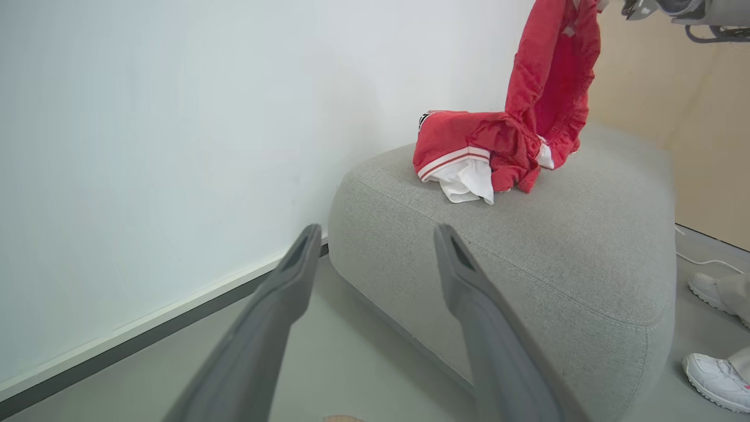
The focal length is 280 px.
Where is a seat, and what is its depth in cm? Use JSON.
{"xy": [557, 247], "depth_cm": 37.1}
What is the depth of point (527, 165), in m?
0.437
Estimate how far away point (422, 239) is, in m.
0.432
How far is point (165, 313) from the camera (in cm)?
51.1
